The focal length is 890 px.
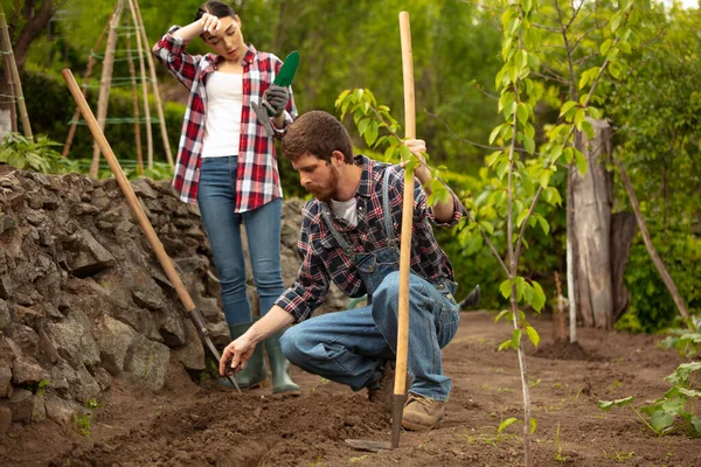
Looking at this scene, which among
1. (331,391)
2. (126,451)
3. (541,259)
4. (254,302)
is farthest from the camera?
(541,259)

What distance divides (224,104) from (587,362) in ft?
10.0

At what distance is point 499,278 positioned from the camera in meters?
8.55

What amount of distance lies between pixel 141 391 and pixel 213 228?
2.96ft

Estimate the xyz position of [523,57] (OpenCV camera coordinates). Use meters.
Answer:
(0.54, -0.54, 2.75)

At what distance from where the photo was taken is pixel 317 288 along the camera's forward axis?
3.83 meters

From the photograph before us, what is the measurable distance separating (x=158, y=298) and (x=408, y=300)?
1.95 m

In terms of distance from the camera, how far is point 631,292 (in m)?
7.30

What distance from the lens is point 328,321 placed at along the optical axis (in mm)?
3855

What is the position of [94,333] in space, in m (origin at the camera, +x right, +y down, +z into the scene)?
(-1.21, 0.47, 4.19)

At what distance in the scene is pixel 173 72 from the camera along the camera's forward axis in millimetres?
4754

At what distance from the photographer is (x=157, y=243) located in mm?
4688

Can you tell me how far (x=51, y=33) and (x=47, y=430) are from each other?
5.47 metres

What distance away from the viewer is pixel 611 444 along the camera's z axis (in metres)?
3.42

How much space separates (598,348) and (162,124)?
3583 mm

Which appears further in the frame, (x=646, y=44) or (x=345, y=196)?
(x=646, y=44)

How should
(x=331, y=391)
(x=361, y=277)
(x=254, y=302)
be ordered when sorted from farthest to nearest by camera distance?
(x=254, y=302), (x=331, y=391), (x=361, y=277)

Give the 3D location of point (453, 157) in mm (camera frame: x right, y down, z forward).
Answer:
(2401, -1777, 20641)

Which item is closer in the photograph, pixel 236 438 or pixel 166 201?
pixel 236 438

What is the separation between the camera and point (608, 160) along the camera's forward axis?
22.9 feet

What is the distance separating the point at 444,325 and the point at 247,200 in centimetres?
130

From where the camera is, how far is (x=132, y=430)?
11.8 feet

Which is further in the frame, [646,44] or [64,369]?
[646,44]
